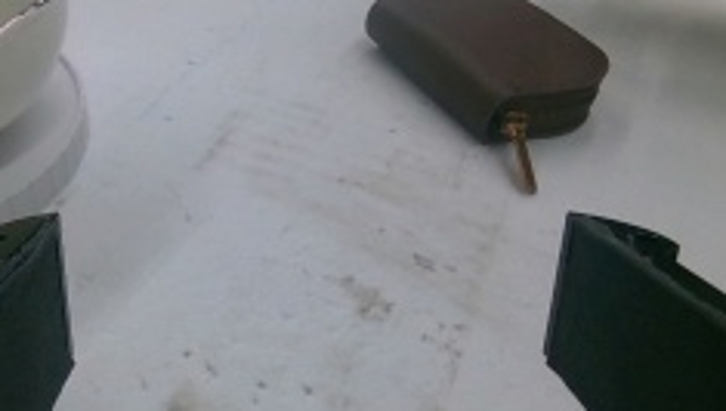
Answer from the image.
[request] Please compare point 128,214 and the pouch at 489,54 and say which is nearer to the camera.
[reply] point 128,214
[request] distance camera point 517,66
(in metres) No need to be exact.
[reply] approx. 0.33 metres
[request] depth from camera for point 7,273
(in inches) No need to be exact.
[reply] approx. 3 inches
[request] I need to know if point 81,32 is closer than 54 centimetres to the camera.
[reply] yes
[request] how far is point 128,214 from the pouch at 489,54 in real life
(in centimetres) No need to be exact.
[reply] approx. 18 centimetres
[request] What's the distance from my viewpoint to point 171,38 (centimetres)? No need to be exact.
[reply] approx. 34 centimetres
